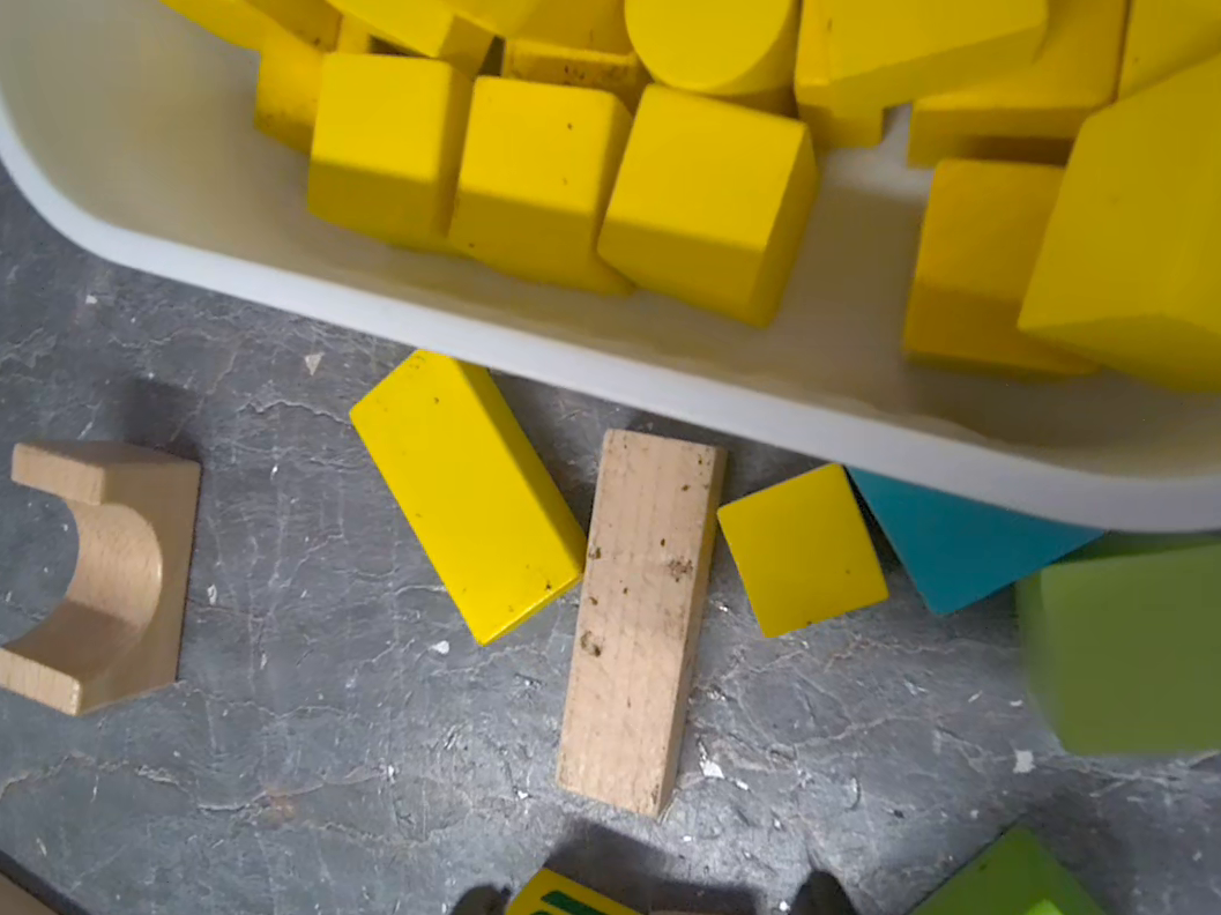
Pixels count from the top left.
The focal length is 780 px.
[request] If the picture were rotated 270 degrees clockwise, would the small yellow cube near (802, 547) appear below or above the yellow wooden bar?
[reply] Above
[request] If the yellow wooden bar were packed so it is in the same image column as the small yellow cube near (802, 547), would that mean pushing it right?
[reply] Yes
